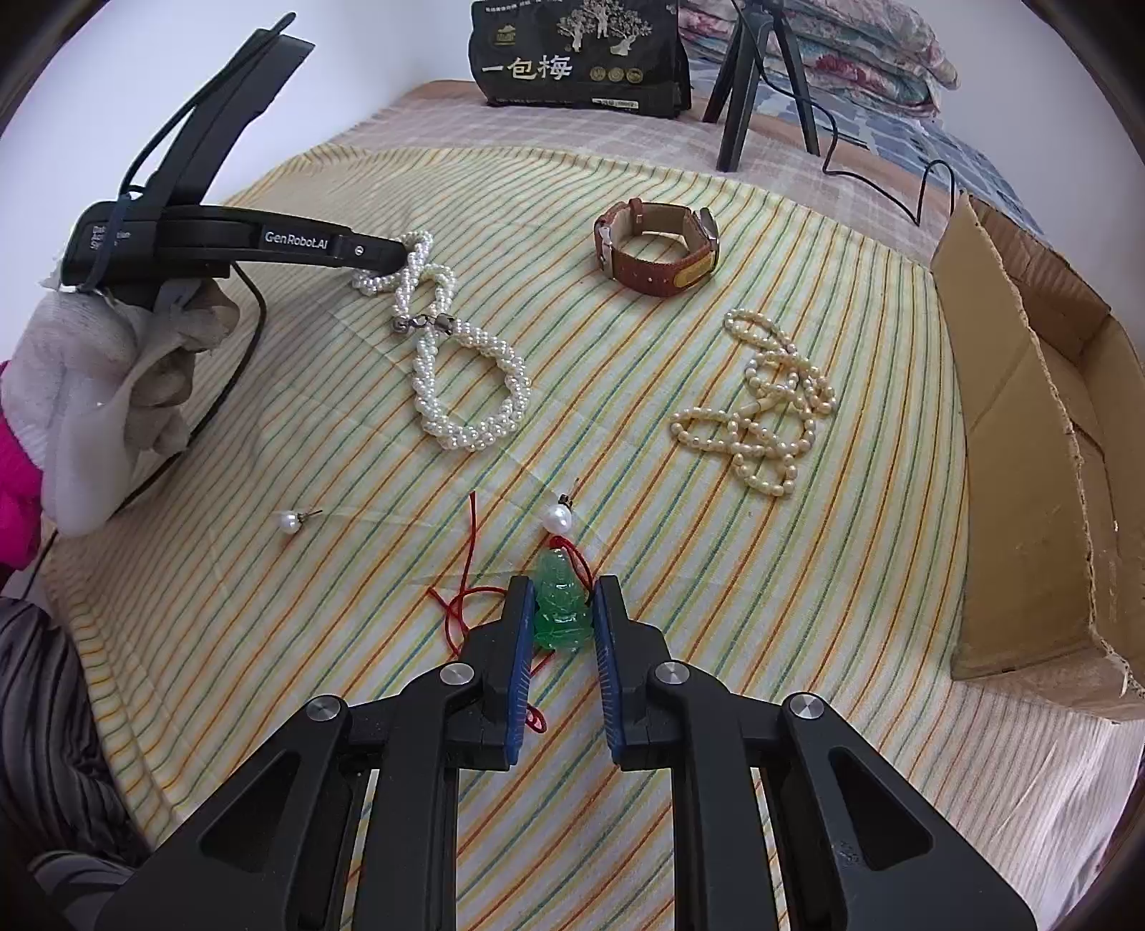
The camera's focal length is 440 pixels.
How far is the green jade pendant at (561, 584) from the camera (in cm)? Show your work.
Physical size ≈ 2.8 cm
Endpoints: (561, 549), (563, 648)
Size in pixels = √((563 − 561)² + (648 − 549)²) = 99 px
Distance from the camera = focal length × physical size / size in pixels = 440 × 2.8 / 99 = 12.4 cm
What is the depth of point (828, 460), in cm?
13.0
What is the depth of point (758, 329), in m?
0.16
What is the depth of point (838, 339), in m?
0.15
